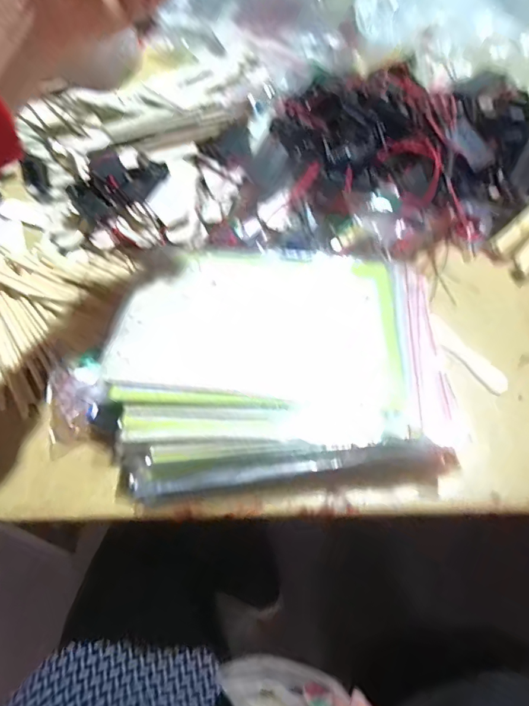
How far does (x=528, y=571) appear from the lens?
837 millimetres

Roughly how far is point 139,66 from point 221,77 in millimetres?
149

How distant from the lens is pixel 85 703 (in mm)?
430

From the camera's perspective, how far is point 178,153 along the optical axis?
1.683 ft

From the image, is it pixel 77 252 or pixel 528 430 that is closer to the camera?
pixel 528 430

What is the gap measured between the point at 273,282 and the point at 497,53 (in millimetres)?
478

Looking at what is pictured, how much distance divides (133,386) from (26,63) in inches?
8.24

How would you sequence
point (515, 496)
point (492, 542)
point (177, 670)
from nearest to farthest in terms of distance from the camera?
1. point (515, 496)
2. point (177, 670)
3. point (492, 542)

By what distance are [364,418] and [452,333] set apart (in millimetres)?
154

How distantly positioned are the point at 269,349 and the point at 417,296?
136 millimetres

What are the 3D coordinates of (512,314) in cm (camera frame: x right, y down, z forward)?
(23.2, -3.6, 44.5)

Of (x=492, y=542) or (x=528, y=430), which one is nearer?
(x=528, y=430)

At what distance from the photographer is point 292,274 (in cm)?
40.3

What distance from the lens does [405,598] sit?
0.916m

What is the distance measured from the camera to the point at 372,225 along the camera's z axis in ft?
1.531

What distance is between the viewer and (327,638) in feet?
3.018

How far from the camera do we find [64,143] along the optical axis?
566mm

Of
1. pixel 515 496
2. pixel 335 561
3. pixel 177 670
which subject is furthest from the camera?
pixel 335 561

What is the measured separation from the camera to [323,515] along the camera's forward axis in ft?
1.172

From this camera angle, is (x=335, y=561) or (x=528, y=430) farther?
(x=335, y=561)

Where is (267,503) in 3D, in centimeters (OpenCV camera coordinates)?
(0.2, 11.4, 35.9)

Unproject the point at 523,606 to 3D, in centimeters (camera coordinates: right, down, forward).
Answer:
(44.8, 43.8, 82.0)

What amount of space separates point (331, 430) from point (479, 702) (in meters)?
0.388
